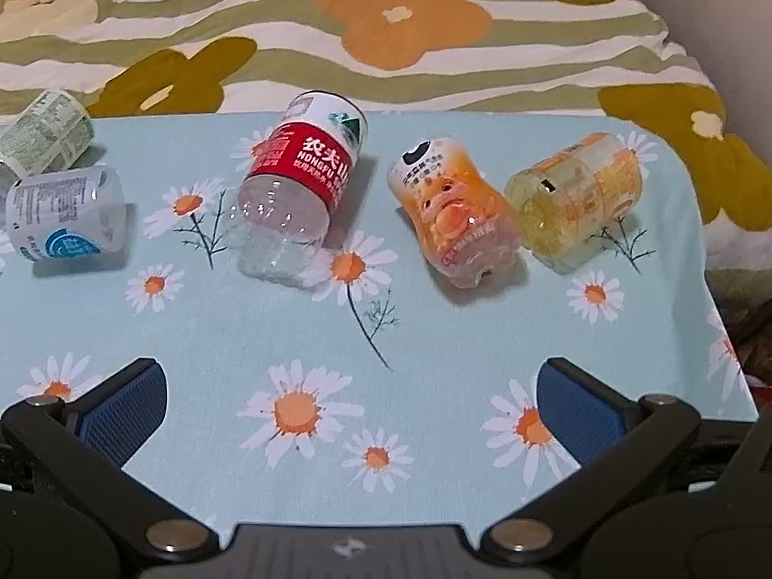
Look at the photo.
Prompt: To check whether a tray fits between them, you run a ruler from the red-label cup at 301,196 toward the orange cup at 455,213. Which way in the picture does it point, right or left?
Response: right

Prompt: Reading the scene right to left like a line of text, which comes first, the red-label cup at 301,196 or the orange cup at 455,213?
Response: the orange cup

